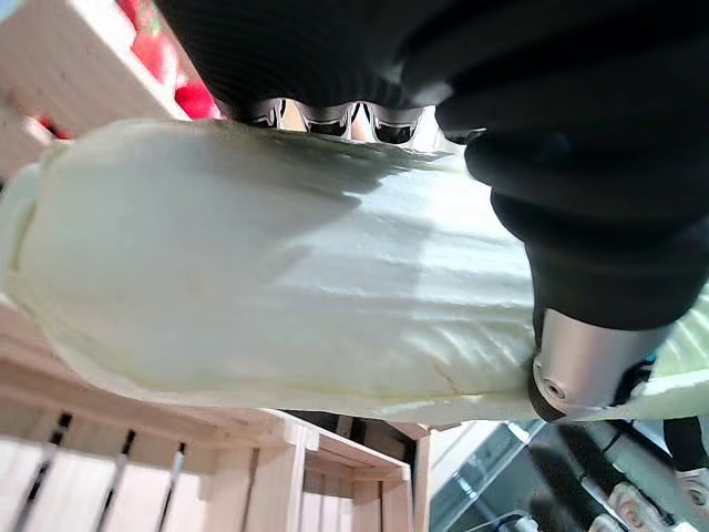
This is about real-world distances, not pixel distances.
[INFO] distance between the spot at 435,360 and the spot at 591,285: 4.6 centimetres
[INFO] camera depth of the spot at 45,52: 19.8 centimetres
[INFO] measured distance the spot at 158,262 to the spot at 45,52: 21.2 centimetres
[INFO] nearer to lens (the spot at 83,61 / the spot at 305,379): the spot at 305,379
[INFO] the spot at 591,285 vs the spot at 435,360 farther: the spot at 435,360
